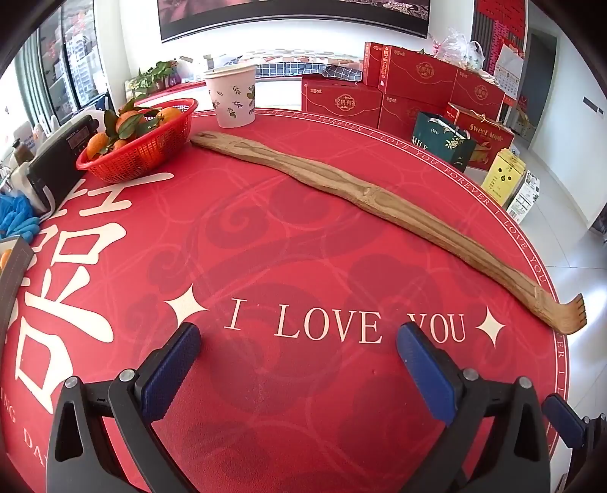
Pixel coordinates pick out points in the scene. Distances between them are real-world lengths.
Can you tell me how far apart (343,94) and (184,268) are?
47.53 inches

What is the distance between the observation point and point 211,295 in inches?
4.94

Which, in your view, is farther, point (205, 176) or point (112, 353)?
point (205, 176)

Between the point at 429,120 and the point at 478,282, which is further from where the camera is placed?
the point at 429,120

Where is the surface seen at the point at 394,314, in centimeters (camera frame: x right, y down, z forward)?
(5.3, 3.0, 11.8)

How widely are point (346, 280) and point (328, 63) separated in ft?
4.63

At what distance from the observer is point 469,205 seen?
0.17 metres

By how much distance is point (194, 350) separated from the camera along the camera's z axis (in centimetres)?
9.9

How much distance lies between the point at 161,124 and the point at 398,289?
256mm

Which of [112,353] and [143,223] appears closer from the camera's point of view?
[112,353]

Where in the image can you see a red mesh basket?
(140, 152)

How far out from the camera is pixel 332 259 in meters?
0.14

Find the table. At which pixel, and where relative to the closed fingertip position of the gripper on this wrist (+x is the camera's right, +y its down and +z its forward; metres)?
[304, 235], offset (0.004, -0.050, 0.020)

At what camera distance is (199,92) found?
1121mm

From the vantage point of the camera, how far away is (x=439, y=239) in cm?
14.0

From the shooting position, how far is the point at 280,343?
4.33 inches

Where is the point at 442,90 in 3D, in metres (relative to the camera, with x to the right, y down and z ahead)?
(0.754, -0.881, 0.793)

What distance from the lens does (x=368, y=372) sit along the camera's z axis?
0.329ft

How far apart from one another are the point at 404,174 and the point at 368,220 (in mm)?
85
